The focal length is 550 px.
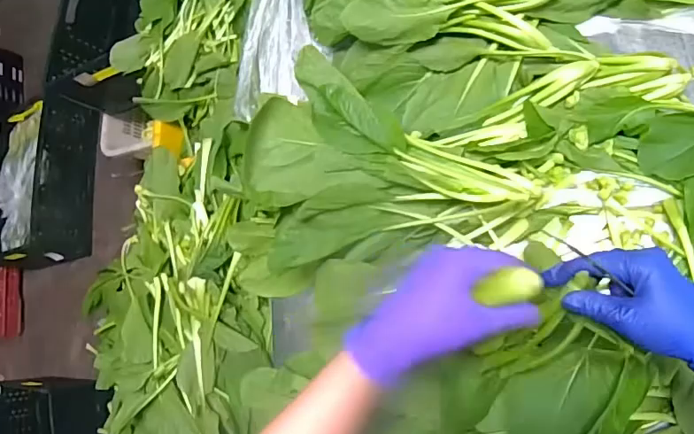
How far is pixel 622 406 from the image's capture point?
1.399 feet

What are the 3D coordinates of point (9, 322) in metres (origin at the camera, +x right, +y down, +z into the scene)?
(-1.339, 0.350, 1.834)

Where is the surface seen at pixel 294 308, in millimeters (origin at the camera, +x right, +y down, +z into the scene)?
(-63, 107, 642)

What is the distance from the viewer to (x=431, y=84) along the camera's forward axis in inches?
24.27

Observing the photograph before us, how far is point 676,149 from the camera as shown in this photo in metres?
0.48

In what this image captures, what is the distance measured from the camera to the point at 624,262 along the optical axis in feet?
1.10

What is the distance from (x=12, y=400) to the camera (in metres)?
1.64

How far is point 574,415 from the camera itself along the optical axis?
0.43 metres

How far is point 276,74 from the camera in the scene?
2.335ft

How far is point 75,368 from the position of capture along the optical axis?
1770mm

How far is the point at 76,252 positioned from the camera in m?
1.68

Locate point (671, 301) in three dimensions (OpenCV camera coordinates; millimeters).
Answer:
(215, 48, 313)
